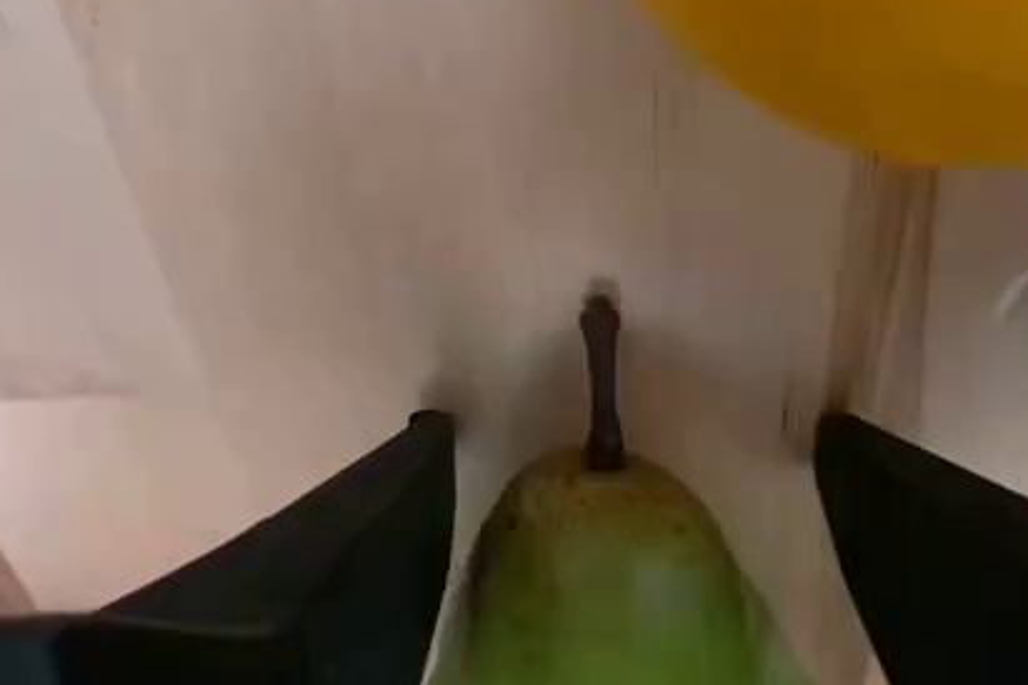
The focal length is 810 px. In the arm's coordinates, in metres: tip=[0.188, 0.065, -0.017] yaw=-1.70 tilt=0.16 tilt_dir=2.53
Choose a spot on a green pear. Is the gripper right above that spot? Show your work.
Green pear: pixel (606, 601)
Where the gripper would land: (650, 444)
Gap right in the picture ~ -0.005 m
Gap up in the picture ~ -0.005 m
Picture right, in the arm's axes = (cos(yaw), sin(yaw)) = (cos(-1.70), sin(-1.70)) = (-0.129, -0.992)
Picture up, in the arm's axes = (-sin(yaw), cos(yaw)) = (0.992, -0.129)
Move = gap right * picture right + gap up * picture up = -0.005 * (-0.129, -0.992) + (-0.005) * (0.992, -0.129) = (-0.004, 0.006) m
Goal = tip + move = (0.188, 0.065) + (-0.004, 0.006) = (0.184, 0.071) m
Length of the move = sqrt((-0.004)**2 + 0.006**2) = 0.007 m
Lined up (within 0.02 m)? 0.007 < 0.02, so yes
